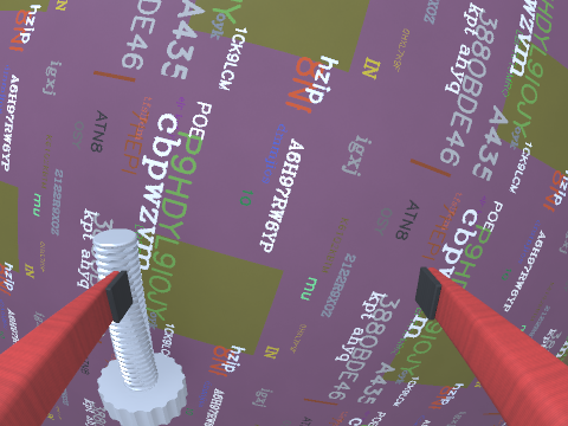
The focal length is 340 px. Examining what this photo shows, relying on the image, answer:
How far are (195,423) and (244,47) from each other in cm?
22.5

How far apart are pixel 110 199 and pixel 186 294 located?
0.060m

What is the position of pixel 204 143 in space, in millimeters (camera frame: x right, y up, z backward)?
(-34, 30, -143)

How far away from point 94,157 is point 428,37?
16.4 centimetres

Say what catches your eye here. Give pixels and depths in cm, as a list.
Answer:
- bolt (133, 347): 13.7 cm

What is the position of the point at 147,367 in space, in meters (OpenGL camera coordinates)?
(-0.066, -0.075, -0.145)

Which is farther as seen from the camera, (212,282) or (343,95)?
(212,282)

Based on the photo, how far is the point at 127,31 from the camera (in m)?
0.126

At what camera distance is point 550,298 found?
172mm

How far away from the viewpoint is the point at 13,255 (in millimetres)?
158

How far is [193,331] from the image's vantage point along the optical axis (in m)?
0.172

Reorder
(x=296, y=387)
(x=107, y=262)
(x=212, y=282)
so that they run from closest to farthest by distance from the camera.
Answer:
(x=107, y=262), (x=212, y=282), (x=296, y=387)

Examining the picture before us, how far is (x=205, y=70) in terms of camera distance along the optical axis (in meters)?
0.133

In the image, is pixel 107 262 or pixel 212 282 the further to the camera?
pixel 212 282

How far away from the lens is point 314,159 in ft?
0.477

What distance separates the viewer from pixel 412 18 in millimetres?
126

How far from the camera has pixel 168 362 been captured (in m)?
0.169

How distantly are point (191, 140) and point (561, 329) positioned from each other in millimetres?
271
